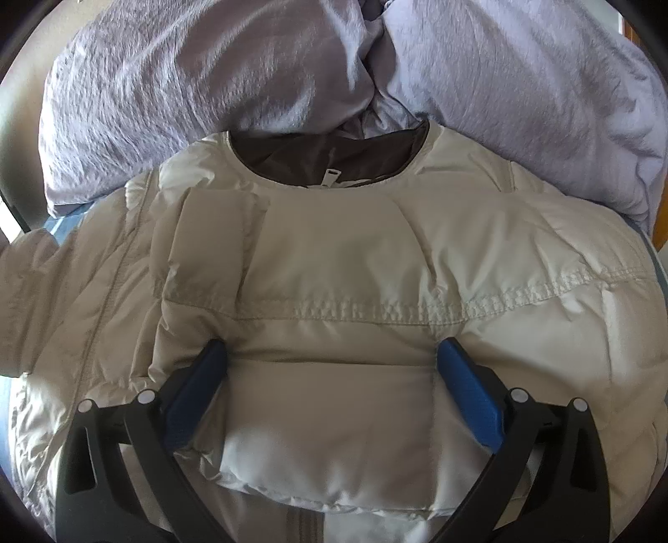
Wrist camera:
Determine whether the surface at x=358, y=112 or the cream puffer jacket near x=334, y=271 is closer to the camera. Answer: the cream puffer jacket near x=334, y=271
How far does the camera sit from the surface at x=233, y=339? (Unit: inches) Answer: 4.3 in
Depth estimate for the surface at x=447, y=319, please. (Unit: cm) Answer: 11.4 cm
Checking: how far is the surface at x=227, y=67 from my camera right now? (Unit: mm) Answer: 180 mm
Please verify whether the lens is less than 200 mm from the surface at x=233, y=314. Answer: yes
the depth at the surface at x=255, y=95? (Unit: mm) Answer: 208 mm
